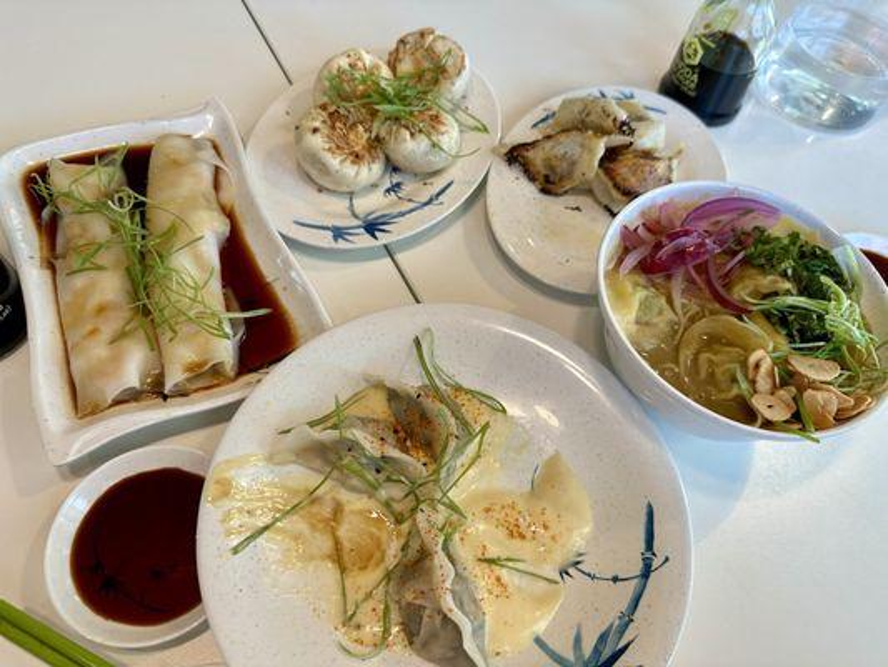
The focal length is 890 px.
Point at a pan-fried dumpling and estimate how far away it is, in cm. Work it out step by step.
Position in the image: (612, 120)
Edge pixels: (558, 109), (665, 134)
Span in pixels = sqrt((665 - 558)**2 + (134 - 109)**2) = 110 px
Real span ~ 6.6 cm
Depth = focal length * real span / span in pixels = 890 * 6.6 / 110 = 53.4 cm
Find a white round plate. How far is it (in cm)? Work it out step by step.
Position in the image: (367, 204)
Edge pixels: (257, 187), (487, 167)
Span in pixels = sqrt((487 - 257)**2 + (187 - 167)**2) = 231 px
Real span ~ 13.6 cm
Depth = focal length * real span / span in pixels = 890 * 13.6 / 231 = 52.4 cm
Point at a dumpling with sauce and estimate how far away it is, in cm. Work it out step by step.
Position in the image: (522, 541)
Edge pixels: (467, 652), (562, 457)
Span in pixels = sqrt((562 - 467)**2 + (652 - 457)**2) = 217 px
Real span ~ 10.0 cm
Depth = focal length * real span / span in pixels = 890 * 10.0 / 217 = 41.0 cm
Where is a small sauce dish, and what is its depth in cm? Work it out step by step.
Position in the image: (130, 549)
Edge pixels: (104, 644), (157, 447)
Span in pixels = sqrt((157 - 104)**2 + (644 - 447)**2) = 204 px
Real span ~ 9.3 cm
Depth = focal length * real span / span in pixels = 890 * 9.3 / 204 = 40.6 cm
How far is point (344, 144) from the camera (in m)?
0.518
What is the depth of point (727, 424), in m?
0.395
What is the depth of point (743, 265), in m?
0.443
